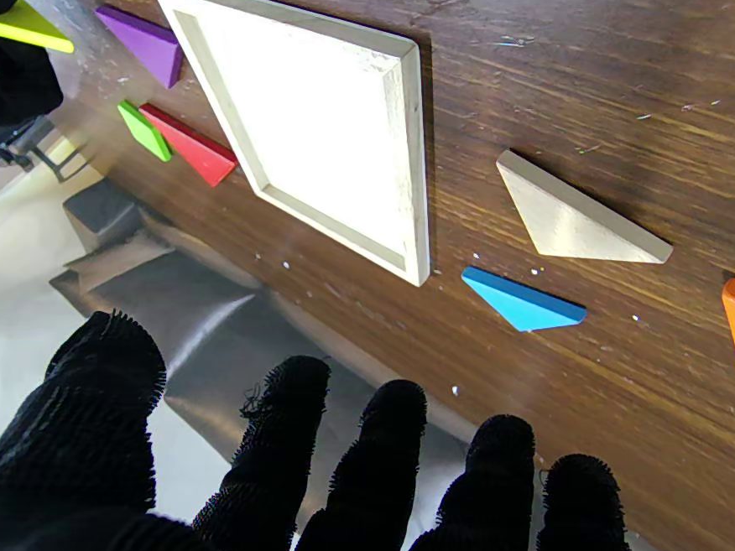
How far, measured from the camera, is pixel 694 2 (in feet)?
0.39

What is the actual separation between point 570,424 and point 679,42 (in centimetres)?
29.0

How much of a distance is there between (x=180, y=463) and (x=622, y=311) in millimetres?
533

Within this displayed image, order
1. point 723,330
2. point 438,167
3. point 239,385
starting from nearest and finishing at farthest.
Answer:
1. point 723,330
2. point 438,167
3. point 239,385

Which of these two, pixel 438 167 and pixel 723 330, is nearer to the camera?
pixel 723 330

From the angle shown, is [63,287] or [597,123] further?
[63,287]

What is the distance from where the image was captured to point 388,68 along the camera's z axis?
18.3 centimetres

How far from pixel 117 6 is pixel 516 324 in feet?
1.11

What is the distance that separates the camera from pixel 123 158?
71.7 cm

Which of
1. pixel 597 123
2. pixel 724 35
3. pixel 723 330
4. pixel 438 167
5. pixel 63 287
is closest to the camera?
pixel 724 35

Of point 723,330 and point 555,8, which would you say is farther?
point 723,330

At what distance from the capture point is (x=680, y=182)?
0.16 m

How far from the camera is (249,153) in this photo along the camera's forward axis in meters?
0.34

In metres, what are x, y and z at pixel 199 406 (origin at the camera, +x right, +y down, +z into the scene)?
(-0.225, 0.175, 0.587)

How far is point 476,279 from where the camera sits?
27.2cm

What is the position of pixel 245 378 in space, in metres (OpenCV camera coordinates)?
(-0.165, 0.139, 0.599)

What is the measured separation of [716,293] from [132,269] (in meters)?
0.78

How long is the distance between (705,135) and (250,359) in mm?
562

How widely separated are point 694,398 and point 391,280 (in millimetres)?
203

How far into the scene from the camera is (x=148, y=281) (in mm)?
728

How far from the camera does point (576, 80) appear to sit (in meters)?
0.15

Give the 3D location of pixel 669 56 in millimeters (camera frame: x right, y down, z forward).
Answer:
(80, -58, 131)

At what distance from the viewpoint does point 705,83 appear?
0.13 metres
